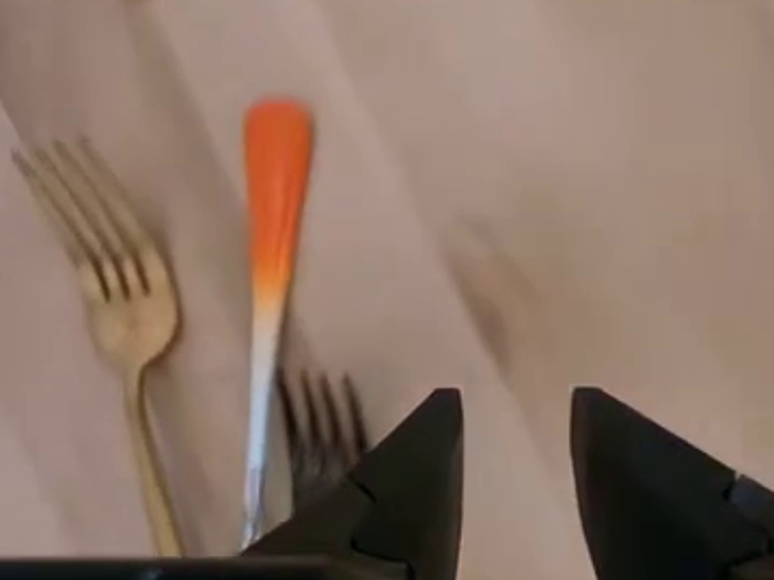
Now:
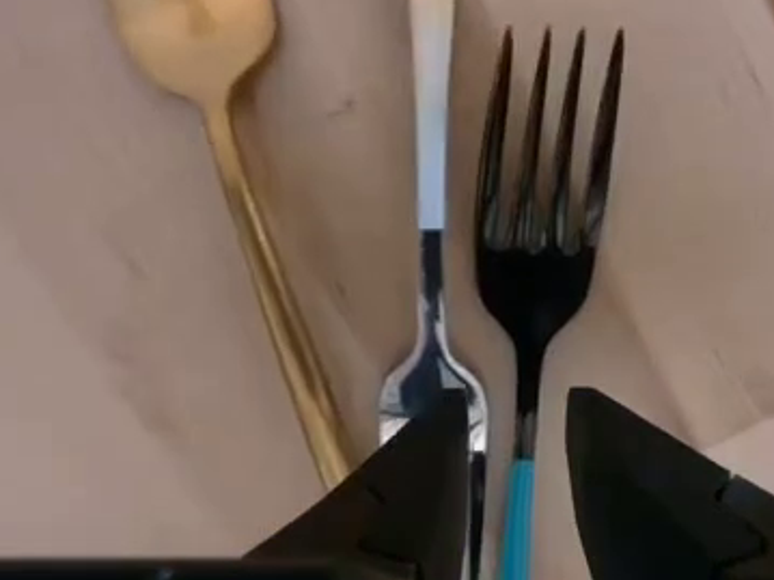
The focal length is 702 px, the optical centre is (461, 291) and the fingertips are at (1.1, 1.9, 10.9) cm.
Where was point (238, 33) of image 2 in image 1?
[154, 331]
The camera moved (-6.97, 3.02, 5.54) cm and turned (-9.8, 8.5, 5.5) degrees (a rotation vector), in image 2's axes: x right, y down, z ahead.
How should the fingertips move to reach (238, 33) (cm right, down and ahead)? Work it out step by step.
In image 1: (154, 331)
Lens distortion: small
Without the rotation = (154, 331) rotated by (9.8, -8.5, -5.5) degrees = (20, 246)
Disparity in x = 20 - 238 = -218 px
Pixels from centre = 20 - 461 = -441 px
Depth = (focal length · move right - pixels from centre · move ahead) / disparity = (702 · (-6.97) - (-441) · 5.54) / (-218) = (-4892.94 - (-2443.14)) / (-218) = -2449.8 / (-218) = 11.2 cm
Right of the camera = (x - centre x) · depth / focal length = (238 - 461) · 11.2 / 702 = -3.6 cm
Down from the camera = (y - centre y) · depth / focal length = (33 - 291) · 11.2 / 702 = -4.1 cm
Offset = (right, down, depth) - fingertips = (-3.6, -4.1, 11.2) - (1.1, 1.9, 10.9) = (-4.7, -6.0, 0.3) cm
If I closed now, would that point be between the fingertips? no
